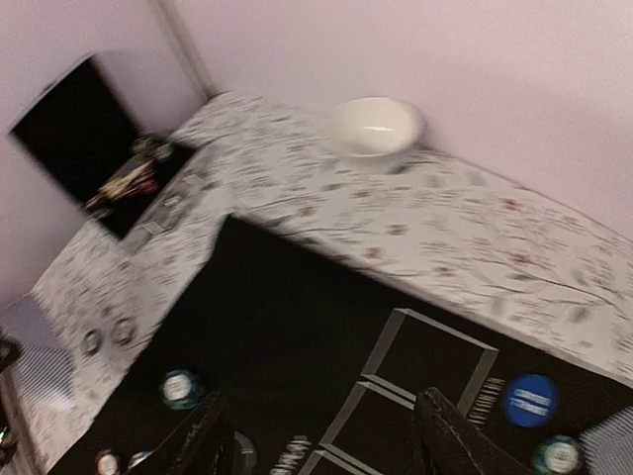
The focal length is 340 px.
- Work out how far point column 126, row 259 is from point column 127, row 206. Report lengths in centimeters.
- 10.4 centimeters.
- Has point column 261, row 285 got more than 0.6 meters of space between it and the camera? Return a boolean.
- False
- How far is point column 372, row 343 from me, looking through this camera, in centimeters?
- 30.0 centimeters.
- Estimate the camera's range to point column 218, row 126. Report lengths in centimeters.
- 59.3 centimeters.
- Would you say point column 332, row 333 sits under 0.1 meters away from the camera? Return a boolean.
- False
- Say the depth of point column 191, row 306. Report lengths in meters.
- 0.381 meters.
